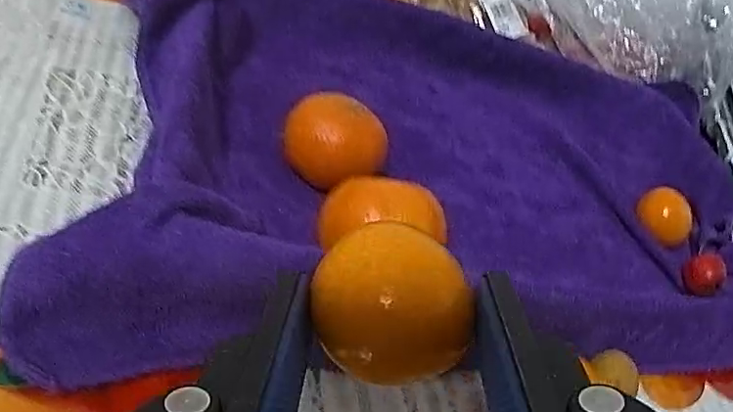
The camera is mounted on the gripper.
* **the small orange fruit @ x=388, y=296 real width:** 31 millimeters
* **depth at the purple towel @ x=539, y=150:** 342 millimeters
